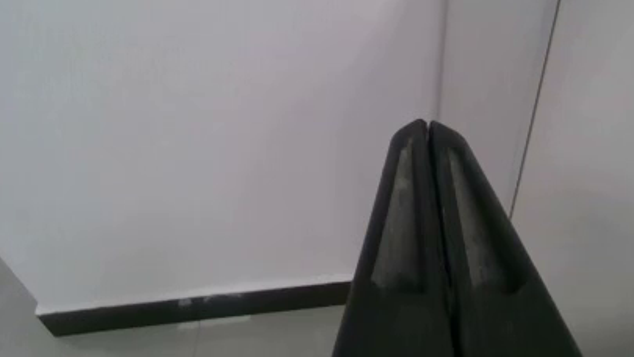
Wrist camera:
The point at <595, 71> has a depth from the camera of 12.2 inches.
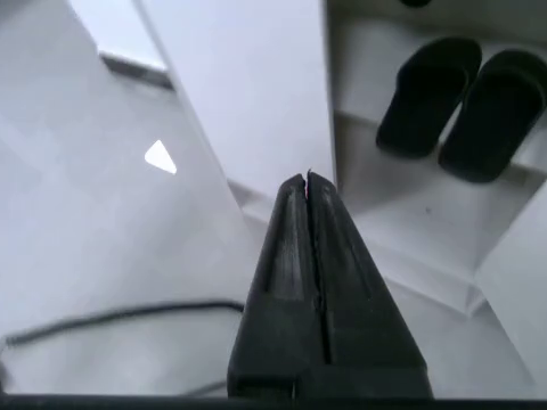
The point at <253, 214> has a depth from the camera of 32.1 inches.
